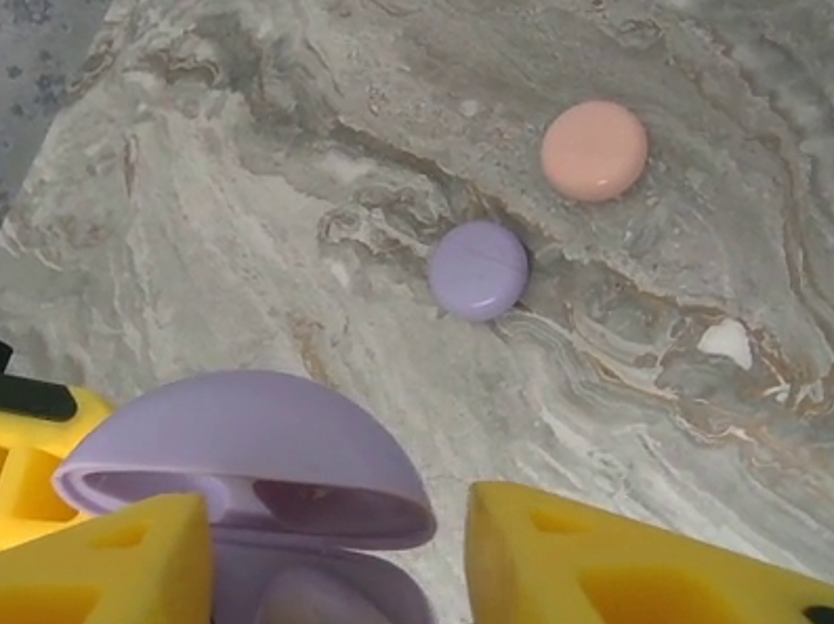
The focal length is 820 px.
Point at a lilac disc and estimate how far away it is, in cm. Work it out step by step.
Pixel: (477, 265)
Opposite edges: (442, 307), (513, 236)
Apparent size = √((513 − 442)² + (307 − 236)²) = 100 px
Actual size ≈ 4.9 cm
Distance = focal length × actual size / apparent size = 820 × 4.9 / 100 = 40.2 cm
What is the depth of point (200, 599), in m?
0.091
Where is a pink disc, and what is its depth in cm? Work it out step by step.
Pixel: (593, 150)
Opposite edges: (543, 151), (645, 151)
Apparent size = 645 − 543 = 102 px
Actual size ≈ 4.7 cm
Distance = focal length × actual size / apparent size = 820 × 4.7 / 102 = 37.8 cm
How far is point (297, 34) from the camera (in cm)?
54.3
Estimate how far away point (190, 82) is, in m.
0.587
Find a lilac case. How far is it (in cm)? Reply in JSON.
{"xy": [305, 482], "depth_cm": 9.4}
